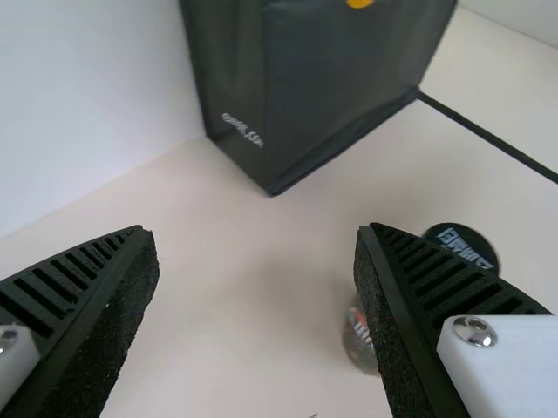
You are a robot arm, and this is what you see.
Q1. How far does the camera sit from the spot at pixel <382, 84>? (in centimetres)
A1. 38 centimetres

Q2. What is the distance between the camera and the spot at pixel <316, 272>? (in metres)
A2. 0.33 metres

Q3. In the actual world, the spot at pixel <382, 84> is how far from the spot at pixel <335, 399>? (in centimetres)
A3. 32 centimetres

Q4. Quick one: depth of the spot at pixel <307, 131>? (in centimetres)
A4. 34 centimetres

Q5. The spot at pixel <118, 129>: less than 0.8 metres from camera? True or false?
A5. true

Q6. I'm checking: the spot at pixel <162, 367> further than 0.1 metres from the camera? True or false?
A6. true

